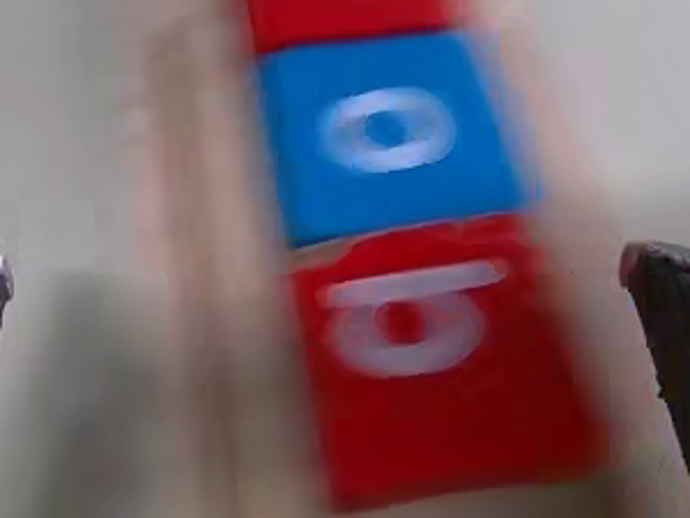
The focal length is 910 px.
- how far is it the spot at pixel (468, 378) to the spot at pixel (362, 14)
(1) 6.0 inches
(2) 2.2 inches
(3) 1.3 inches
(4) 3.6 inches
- 2
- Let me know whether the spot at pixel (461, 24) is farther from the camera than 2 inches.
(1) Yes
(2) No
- 1
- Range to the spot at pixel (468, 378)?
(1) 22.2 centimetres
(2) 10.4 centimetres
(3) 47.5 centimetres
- 2
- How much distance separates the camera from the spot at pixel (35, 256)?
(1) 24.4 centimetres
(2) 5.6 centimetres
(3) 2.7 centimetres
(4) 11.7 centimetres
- 4
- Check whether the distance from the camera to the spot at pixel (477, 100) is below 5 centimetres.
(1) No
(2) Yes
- 1
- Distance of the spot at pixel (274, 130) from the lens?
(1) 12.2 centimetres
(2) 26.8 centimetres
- 1
